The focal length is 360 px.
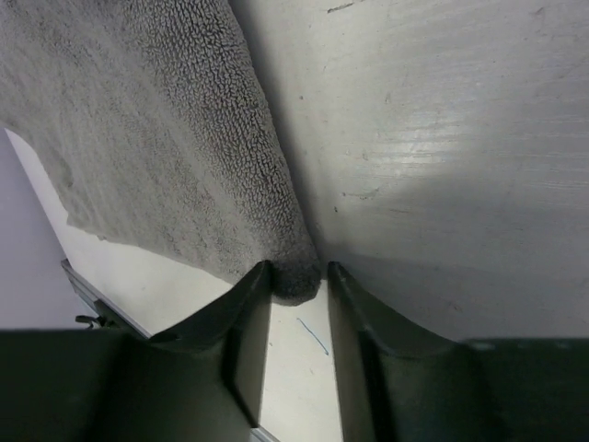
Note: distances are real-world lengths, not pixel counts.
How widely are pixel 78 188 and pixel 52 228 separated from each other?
1.482 ft

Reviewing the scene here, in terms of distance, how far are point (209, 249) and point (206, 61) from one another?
0.100 meters

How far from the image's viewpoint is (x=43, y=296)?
0.699 metres

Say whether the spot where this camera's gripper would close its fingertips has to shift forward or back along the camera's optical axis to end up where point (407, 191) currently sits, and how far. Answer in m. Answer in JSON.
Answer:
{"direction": "back", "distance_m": 0.031}

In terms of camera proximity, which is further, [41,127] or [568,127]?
[41,127]

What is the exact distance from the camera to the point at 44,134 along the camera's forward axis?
1.055ft

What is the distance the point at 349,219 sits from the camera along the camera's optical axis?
0.463ft

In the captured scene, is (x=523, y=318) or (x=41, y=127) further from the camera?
(x=41, y=127)

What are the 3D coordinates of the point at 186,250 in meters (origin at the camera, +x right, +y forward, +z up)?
(-0.071, 0.222, -0.014)

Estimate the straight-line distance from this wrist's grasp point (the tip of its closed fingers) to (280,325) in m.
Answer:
0.074

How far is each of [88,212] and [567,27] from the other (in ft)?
1.192

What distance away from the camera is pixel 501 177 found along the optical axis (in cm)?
9.6

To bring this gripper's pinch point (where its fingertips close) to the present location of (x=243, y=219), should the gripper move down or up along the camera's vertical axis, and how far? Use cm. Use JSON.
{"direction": "up", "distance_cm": 2.1}

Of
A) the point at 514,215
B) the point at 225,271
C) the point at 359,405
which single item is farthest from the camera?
the point at 225,271

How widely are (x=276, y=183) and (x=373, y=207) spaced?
38mm

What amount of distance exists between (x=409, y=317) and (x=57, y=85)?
0.278 meters

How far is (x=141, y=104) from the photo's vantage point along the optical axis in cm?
18.1

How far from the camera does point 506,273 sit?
4.17 inches

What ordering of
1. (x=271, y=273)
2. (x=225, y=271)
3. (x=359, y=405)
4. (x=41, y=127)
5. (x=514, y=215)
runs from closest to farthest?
(x=359, y=405) → (x=514, y=215) → (x=271, y=273) → (x=225, y=271) → (x=41, y=127)

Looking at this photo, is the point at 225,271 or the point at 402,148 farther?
the point at 225,271

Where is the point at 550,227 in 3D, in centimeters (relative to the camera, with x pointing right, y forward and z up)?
(6.5, 9.3, 0.0)

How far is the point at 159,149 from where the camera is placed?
0.192m

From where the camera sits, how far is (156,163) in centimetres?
20.1

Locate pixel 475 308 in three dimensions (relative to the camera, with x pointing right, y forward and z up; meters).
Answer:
(0.057, 0.118, -0.027)

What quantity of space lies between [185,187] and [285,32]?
0.317 feet

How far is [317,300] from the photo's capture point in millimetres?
178

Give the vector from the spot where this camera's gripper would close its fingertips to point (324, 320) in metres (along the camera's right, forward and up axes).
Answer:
(0.013, 0.031, -0.029)
